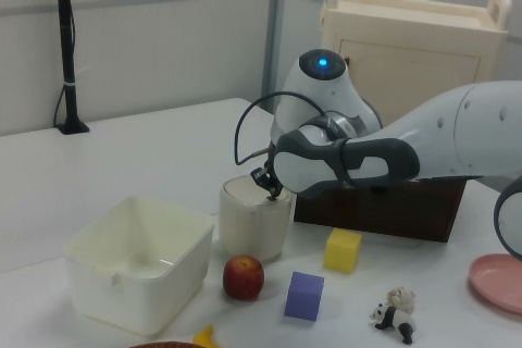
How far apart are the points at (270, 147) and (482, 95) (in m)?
0.458
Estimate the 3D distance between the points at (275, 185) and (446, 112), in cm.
49.2
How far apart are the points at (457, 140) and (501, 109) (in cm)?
6.3
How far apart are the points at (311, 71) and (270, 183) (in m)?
0.306
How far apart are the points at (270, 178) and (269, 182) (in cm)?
1.0
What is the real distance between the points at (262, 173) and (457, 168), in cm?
45.2
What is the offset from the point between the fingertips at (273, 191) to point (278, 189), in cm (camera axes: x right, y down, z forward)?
1.0, -0.2, -1.8
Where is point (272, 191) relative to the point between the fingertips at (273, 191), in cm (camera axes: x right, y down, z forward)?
-0.3, 0.2, -2.2
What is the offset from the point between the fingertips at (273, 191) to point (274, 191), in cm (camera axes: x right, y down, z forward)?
0.1, 0.2, -2.3
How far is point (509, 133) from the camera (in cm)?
71.3
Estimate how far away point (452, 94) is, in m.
0.792
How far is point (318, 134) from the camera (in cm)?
94.7
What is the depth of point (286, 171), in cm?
95.4
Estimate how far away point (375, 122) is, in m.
0.984
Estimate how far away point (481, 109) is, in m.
0.740
